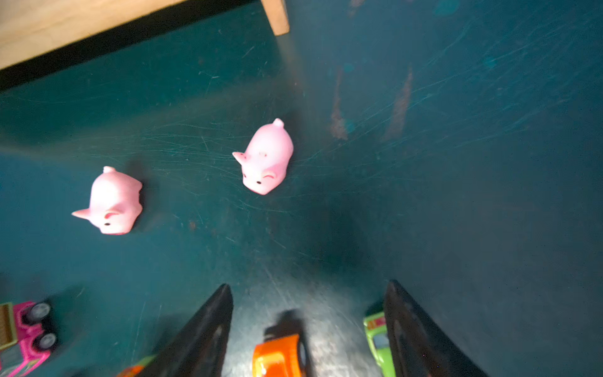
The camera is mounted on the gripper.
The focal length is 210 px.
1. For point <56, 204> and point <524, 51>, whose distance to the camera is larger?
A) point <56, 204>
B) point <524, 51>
A
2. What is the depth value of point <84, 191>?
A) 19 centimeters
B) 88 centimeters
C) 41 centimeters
A
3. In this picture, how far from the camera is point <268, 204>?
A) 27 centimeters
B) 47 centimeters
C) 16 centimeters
C
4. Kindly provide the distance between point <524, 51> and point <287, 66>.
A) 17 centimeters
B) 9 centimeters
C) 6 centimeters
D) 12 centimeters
A
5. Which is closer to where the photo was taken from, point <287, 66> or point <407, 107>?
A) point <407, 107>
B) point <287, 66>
A
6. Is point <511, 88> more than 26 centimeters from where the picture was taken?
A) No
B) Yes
A
